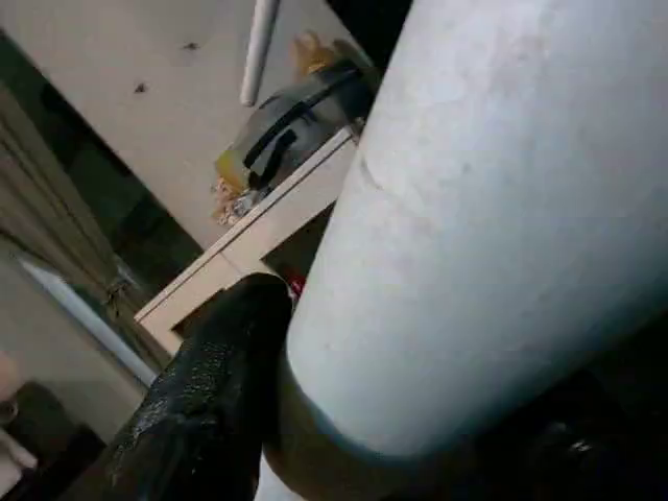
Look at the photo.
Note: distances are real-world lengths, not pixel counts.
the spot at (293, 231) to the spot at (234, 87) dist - 44.4 centimetres.
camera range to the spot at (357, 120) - 66.4 centimetres.
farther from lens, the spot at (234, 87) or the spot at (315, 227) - The spot at (234, 87).
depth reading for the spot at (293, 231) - 68.1 centimetres.
